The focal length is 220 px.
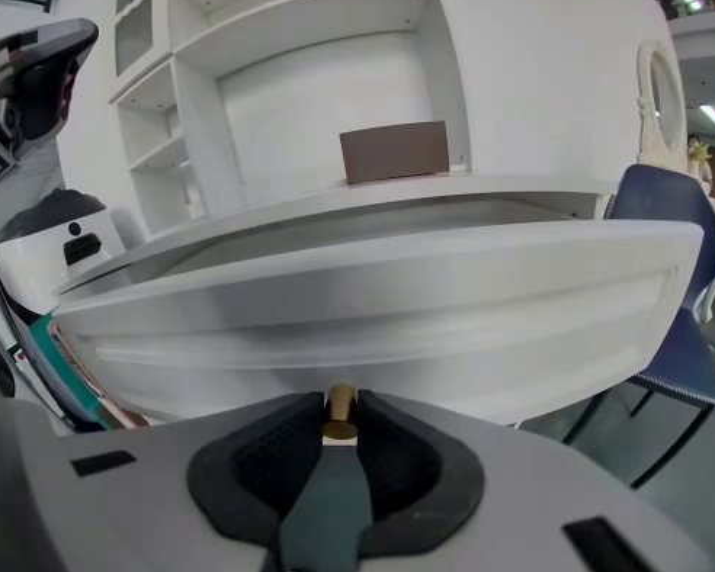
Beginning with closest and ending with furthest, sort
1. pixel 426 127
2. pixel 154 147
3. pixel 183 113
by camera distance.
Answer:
pixel 426 127
pixel 183 113
pixel 154 147

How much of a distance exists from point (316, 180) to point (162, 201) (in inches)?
21.34

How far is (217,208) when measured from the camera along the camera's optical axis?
1.747ft

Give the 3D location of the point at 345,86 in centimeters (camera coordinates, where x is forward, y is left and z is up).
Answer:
(54.1, 2.9, 62.3)

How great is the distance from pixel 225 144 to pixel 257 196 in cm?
20.9

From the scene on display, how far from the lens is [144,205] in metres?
0.481

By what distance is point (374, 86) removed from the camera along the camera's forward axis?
0.542 meters

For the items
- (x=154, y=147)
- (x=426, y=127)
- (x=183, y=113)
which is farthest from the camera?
(x=154, y=147)

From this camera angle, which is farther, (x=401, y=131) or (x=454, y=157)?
(x=454, y=157)

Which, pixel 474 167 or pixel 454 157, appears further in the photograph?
pixel 454 157

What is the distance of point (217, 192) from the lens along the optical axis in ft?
1.749

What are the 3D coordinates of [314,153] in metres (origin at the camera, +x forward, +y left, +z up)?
(0.640, 0.135, 0.435)

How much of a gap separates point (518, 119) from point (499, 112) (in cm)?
8.0

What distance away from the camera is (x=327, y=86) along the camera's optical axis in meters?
0.540

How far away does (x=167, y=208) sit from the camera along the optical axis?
0.581 m

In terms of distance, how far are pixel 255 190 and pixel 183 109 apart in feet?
1.146

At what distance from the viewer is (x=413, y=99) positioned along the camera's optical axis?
558 millimetres

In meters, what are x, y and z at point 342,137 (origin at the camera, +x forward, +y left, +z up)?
(0.341, 0.024, 0.263)

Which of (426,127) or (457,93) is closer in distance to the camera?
(426,127)

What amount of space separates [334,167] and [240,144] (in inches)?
13.49

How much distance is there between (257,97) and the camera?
21.36 inches

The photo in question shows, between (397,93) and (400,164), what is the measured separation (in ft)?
1.401

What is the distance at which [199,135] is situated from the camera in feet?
1.457
